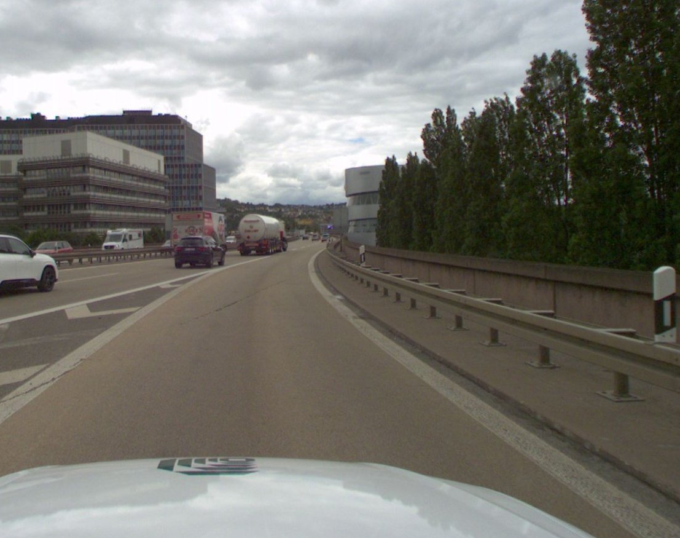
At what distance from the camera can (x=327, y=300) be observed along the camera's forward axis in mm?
15170

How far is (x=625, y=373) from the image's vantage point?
541 centimetres

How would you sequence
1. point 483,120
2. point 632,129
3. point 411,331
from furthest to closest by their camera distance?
1. point 483,120
2. point 632,129
3. point 411,331

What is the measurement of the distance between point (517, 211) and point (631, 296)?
107 ft

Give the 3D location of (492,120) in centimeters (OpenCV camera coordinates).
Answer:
(1084, -1113, 4828)

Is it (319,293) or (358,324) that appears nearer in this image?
(358,324)

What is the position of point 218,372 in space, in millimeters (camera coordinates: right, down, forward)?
(-1435, 1192, 6837)

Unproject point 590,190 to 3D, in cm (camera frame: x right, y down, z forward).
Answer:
(1052, -351, 2955)

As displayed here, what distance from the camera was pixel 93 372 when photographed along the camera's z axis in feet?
21.1

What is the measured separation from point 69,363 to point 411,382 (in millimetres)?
3997

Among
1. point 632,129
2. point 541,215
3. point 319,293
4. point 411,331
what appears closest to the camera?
point 411,331

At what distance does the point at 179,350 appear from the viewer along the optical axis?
8.06m

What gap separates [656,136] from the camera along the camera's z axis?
1155 inches

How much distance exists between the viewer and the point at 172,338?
29.2 ft

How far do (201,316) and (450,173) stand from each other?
166ft

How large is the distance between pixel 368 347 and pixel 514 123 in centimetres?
3498

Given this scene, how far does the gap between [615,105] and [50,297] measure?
26474 millimetres

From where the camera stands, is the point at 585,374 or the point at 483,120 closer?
the point at 585,374

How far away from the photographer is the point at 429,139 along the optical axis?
79.2m

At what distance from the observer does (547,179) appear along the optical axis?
3854cm

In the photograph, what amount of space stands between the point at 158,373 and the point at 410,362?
3146 millimetres

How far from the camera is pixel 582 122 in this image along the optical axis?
101ft

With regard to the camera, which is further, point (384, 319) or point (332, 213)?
point (332, 213)
